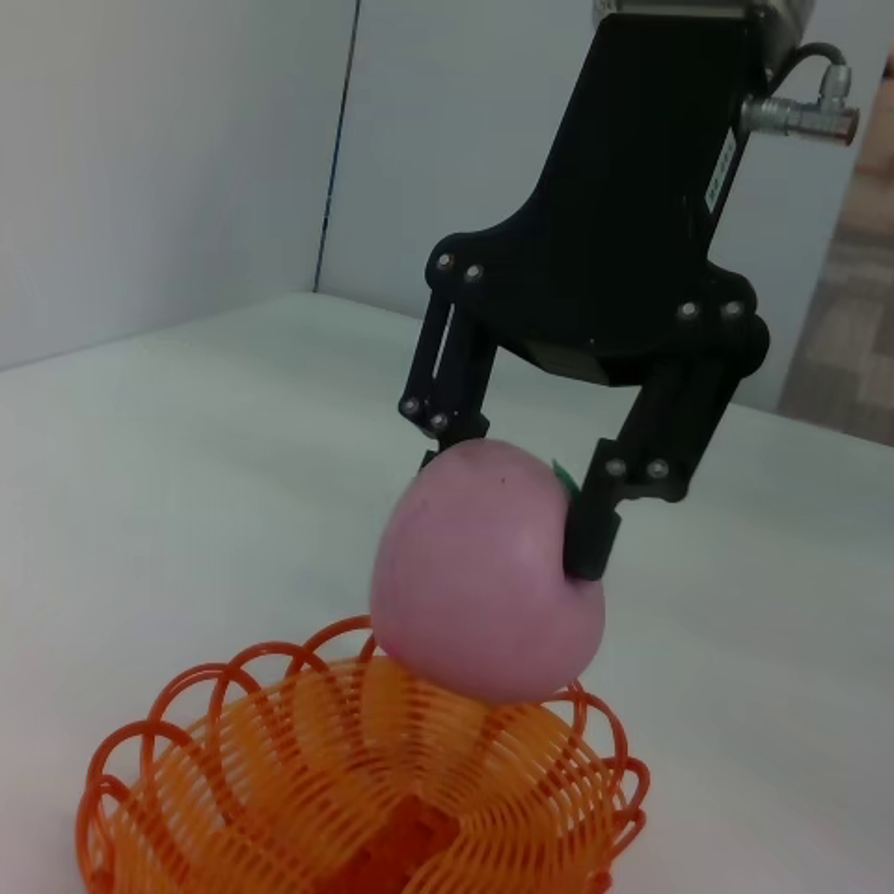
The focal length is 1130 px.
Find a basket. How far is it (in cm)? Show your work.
Location: (347, 777)
Edges: (94, 756), (630, 756)
Apparent size = 630 - 94 = 536 px
True size: about 14.3 cm
Depth = focal length * true size / apparent size = 1130 * 14.3 / 536 = 30.1 cm
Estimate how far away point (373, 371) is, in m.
0.739
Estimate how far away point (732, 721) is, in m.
0.407
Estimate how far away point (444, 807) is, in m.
0.324
